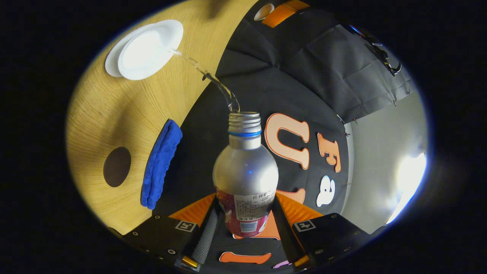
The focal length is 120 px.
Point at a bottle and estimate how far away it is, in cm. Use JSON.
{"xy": [245, 174], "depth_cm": 8.8}
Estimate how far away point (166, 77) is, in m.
0.221
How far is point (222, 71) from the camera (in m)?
0.739
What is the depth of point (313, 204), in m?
0.615
